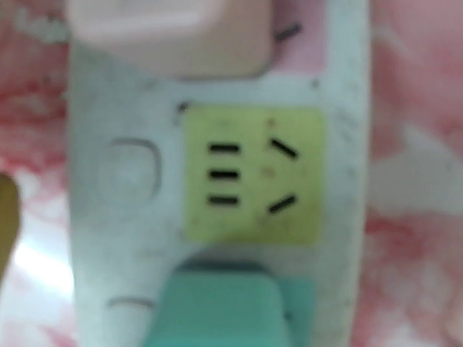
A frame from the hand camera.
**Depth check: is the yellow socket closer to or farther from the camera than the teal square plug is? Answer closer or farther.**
farther

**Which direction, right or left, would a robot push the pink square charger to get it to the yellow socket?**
right

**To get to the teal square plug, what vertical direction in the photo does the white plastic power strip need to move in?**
down

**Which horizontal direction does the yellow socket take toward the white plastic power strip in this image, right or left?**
right

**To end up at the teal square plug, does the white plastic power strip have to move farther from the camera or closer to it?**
closer

